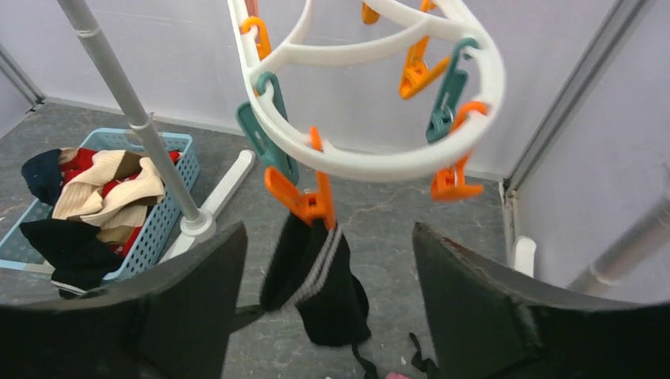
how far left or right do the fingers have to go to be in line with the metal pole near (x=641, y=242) About 22.3 cm right.
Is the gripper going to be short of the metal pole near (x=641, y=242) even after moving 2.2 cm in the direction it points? yes
